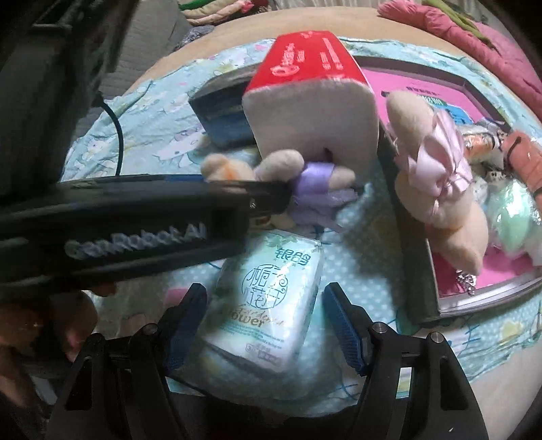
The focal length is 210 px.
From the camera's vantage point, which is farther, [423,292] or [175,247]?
[423,292]

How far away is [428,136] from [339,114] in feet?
0.17

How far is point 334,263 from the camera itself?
0.13m

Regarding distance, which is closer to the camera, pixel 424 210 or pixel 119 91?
pixel 424 210

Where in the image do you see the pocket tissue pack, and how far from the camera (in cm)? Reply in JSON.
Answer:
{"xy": [267, 298], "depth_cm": 10.2}

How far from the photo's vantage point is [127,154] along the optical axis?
274 millimetres

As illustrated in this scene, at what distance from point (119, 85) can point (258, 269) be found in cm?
98.7

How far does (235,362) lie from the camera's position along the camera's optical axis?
11.7cm

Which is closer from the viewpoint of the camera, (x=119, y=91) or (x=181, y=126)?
(x=181, y=126)

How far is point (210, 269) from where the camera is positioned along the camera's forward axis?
0.478 ft

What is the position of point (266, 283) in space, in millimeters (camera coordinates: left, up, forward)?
(1, -27, 106)

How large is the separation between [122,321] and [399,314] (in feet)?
0.71

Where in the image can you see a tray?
[488,298]

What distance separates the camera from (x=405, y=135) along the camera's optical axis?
71 millimetres

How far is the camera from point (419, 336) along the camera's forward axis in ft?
0.29

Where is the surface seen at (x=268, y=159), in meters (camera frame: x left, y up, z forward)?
(-0.001, 0.041, 0.114)

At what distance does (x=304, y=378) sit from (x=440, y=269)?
0.11 m

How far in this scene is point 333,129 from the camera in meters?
0.10

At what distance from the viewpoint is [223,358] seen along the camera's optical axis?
11.9 cm
